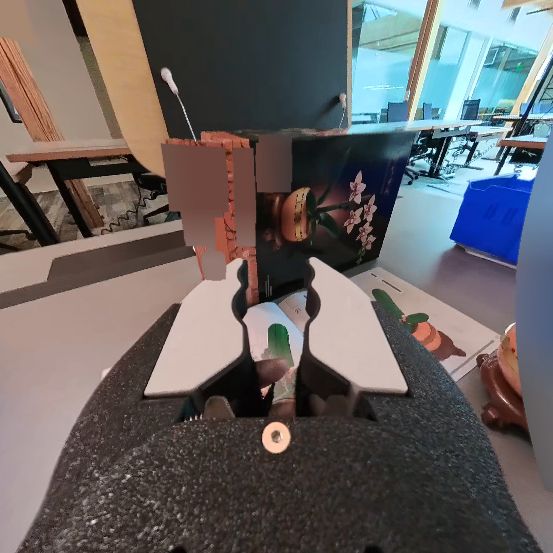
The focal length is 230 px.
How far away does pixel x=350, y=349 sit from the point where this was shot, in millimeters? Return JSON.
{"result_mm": 74}
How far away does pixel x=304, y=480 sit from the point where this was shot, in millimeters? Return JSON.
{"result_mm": 44}
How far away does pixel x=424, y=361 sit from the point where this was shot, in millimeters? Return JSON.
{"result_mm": 69}
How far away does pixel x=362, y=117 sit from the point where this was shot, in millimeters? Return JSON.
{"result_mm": 4981}
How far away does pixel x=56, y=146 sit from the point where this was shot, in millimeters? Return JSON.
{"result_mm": 1335}
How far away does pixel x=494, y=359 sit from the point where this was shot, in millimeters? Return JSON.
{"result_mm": 209}
